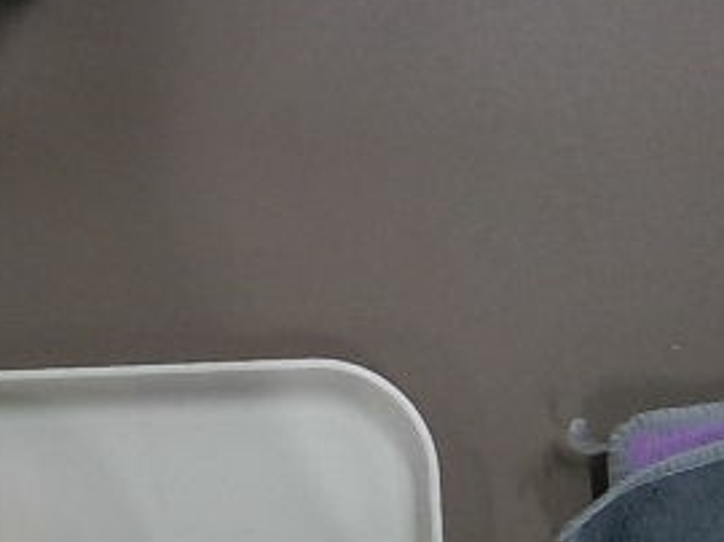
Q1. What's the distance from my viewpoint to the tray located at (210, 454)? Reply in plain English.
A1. The tray located at (210, 454) sits about 360 mm away.

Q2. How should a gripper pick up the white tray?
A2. Grip it by its raised rim and keep it level while lifting.

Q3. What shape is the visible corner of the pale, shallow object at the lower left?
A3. Rounded

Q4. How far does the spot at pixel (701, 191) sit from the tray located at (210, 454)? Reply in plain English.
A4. roughly 165 mm

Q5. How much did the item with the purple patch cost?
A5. Can't tell from the photo

